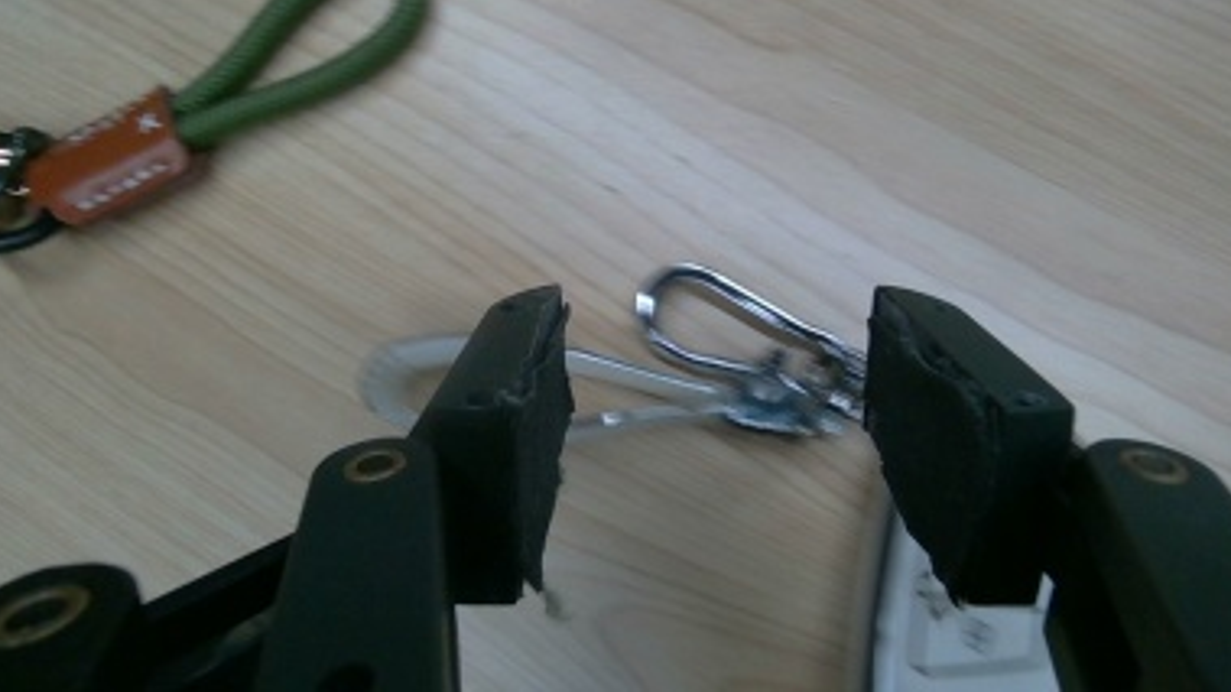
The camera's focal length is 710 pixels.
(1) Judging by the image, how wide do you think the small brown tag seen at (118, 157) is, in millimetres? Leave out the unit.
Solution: 20
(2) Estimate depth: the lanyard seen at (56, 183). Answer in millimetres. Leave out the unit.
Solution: 161
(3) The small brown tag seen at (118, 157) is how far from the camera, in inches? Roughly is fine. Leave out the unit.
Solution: 6
